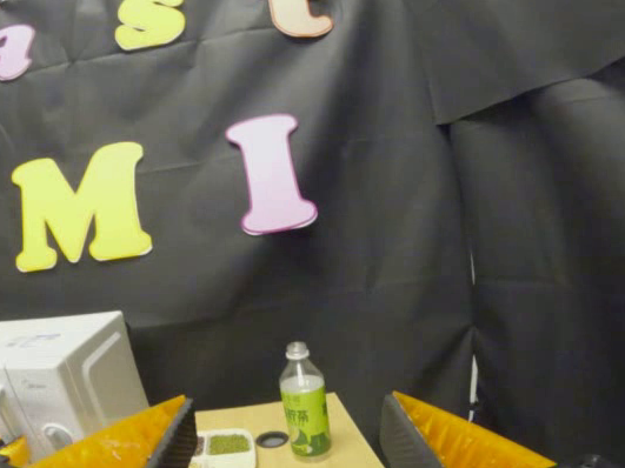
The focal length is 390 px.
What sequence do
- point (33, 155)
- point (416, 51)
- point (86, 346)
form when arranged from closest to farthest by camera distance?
point (86, 346)
point (33, 155)
point (416, 51)

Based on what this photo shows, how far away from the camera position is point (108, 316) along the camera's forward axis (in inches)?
24.18

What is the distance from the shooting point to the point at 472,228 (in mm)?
822

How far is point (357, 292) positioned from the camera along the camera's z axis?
857mm

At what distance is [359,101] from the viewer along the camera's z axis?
2.897 ft

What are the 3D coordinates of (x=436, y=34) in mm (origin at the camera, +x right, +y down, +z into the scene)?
(327, -576, 798)

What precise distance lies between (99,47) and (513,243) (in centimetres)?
116.4

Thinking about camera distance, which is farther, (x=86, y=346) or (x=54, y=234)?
(x=54, y=234)

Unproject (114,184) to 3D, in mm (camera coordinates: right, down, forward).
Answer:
(-468, -143, 804)

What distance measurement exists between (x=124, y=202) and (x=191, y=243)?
0.665 ft

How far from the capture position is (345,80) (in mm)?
871

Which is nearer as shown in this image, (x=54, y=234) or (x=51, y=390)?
(x=51, y=390)

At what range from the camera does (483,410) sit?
814 millimetres

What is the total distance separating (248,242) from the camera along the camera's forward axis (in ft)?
2.701

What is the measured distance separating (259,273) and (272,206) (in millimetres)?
173

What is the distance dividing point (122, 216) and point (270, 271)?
1.238 feet

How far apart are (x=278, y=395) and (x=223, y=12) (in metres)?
1.164

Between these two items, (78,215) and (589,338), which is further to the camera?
(78,215)

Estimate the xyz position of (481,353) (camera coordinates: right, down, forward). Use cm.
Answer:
(42.3, 32.1, 81.3)

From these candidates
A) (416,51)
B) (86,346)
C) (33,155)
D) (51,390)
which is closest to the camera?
(51,390)

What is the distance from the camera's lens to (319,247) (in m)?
0.858

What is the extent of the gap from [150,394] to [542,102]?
1.090 m

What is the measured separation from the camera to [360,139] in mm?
879
